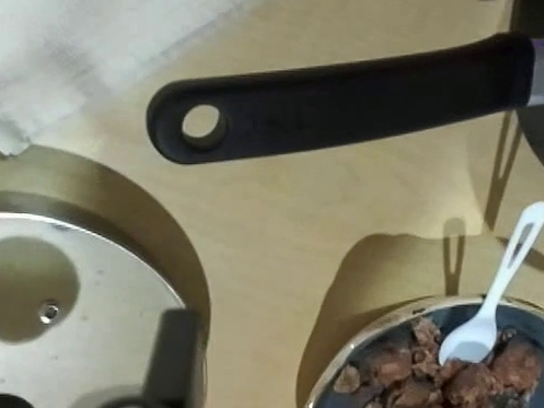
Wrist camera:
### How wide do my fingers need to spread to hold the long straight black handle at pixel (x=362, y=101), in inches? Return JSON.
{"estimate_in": 1.3}

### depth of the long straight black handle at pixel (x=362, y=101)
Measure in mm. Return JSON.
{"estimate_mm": 328}

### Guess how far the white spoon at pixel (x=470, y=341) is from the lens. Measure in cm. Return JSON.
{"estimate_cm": 45.1}

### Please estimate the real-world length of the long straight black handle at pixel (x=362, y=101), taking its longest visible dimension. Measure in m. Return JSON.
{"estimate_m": 0.163}

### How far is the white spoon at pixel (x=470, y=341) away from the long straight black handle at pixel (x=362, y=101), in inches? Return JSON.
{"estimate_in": 7.1}

